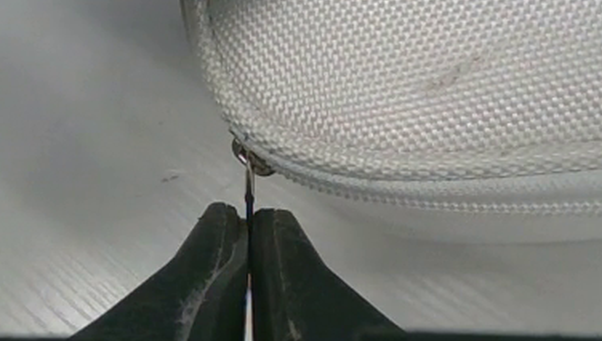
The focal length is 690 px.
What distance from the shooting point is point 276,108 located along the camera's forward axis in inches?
5.10

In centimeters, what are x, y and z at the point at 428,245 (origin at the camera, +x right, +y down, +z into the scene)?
(3.8, 2.2, 21.2)

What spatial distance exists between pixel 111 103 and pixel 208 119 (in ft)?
0.115

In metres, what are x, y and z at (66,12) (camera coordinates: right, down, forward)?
(-0.084, -0.057, 0.241)

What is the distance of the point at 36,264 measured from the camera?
0.734ft

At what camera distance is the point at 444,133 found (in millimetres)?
122

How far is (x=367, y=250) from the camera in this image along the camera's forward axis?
213 millimetres

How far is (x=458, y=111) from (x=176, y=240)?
0.405ft

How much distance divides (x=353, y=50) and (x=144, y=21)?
129 millimetres

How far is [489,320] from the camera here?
0.206m

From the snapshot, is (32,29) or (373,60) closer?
(373,60)

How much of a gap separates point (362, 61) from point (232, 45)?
0.025m

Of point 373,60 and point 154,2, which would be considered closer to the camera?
point 373,60

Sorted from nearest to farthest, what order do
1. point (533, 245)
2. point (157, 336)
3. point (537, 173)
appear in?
point (157, 336)
point (537, 173)
point (533, 245)

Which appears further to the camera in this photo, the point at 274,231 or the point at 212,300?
the point at 274,231

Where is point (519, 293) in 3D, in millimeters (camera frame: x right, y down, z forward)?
(63, 36, 206)

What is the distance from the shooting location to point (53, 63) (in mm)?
237

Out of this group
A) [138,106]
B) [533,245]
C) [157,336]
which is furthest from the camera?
[138,106]

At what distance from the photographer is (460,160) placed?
0.121 m

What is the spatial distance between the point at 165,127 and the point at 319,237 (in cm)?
6.3

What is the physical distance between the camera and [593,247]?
206mm

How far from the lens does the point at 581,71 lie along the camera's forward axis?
12.1 centimetres
